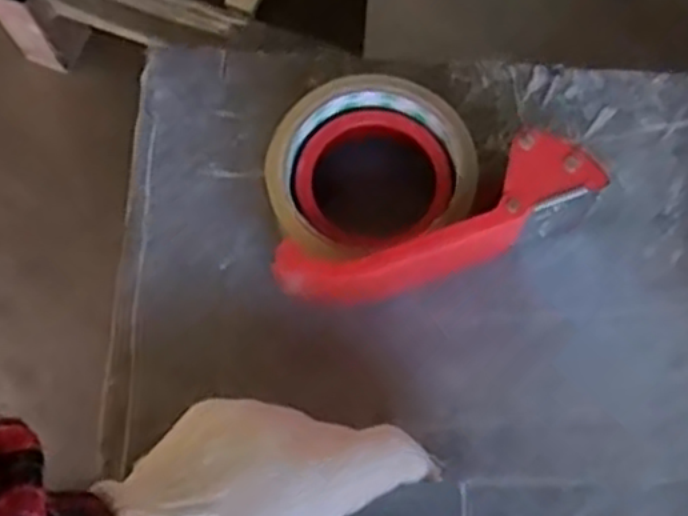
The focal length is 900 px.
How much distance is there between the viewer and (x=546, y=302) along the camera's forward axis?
420 mm

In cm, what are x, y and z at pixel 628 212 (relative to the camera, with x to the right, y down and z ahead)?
(14.0, -2.2, 43.5)

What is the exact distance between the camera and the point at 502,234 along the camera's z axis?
16.77 inches

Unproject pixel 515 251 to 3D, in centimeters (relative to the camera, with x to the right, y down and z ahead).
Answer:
(8.2, -0.3, 42.7)

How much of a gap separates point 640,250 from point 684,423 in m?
0.084

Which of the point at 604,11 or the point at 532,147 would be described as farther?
the point at 604,11

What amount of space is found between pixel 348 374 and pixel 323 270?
2.37 inches

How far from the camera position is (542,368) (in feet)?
1.353

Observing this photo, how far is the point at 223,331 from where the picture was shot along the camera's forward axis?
42.5 cm

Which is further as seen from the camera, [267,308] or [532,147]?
[267,308]

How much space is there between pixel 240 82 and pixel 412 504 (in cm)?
22.7

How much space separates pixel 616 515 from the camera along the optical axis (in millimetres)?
395

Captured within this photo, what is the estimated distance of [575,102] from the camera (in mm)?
453

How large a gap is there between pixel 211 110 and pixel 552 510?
0.827 ft

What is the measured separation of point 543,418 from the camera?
1.336 ft

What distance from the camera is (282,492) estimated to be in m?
0.341

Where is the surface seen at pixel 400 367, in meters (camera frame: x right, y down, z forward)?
(0.026, 0.050, 0.413)

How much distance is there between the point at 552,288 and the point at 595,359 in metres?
0.038

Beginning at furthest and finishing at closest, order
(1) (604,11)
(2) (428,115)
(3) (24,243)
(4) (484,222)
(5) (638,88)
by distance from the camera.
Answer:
(3) (24,243) > (1) (604,11) > (5) (638,88) > (2) (428,115) > (4) (484,222)

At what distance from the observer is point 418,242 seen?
1.224 ft

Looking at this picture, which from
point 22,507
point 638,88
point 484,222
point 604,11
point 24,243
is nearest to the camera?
point 22,507

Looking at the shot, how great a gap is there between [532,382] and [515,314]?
0.106 feet
